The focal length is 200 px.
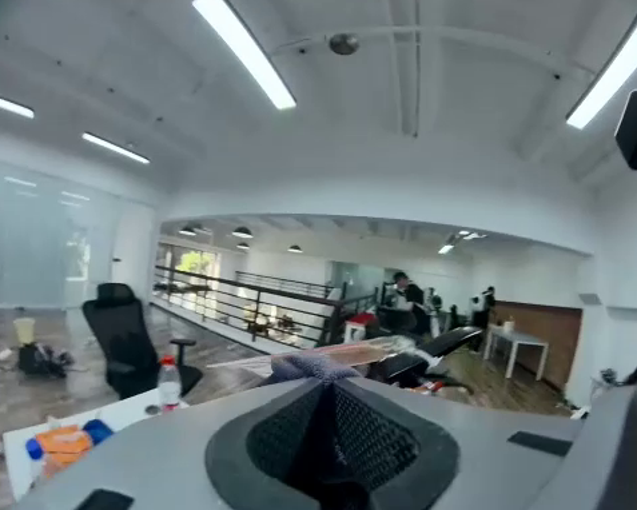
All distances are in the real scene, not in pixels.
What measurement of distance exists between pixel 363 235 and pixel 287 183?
8.083 ft

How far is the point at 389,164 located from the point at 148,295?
5.688 meters

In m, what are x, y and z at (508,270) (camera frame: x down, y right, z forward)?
(0.241, 4.542, 3.729)

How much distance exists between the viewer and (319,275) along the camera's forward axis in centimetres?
444.2

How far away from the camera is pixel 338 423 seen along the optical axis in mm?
83

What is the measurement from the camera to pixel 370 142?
2713 mm

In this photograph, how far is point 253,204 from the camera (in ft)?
10.932

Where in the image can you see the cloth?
[311,367]

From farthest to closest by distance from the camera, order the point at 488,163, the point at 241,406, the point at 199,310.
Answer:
the point at 199,310
the point at 488,163
the point at 241,406

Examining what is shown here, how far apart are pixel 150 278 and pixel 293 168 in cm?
422.0

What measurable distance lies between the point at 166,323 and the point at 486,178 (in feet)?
18.677

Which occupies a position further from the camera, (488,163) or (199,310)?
(199,310)

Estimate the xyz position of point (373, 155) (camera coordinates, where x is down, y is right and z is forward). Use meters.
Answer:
(-1.424, 0.759, 2.695)

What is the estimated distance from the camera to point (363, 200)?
270.8 centimetres

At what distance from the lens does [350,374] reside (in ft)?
0.328

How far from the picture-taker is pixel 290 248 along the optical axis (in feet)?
15.787

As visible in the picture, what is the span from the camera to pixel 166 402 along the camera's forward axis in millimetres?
413

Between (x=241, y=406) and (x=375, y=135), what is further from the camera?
(x=375, y=135)
